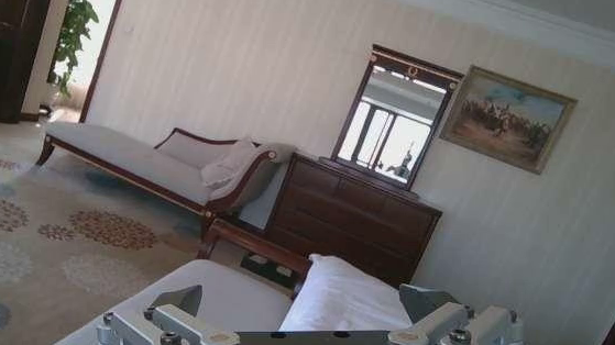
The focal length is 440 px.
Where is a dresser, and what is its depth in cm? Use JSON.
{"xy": [333, 210], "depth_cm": 324.6}
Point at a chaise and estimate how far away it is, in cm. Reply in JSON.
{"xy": [208, 177], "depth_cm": 340.3}
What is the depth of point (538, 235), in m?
3.383
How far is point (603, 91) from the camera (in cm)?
318.9
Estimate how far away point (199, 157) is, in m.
3.807
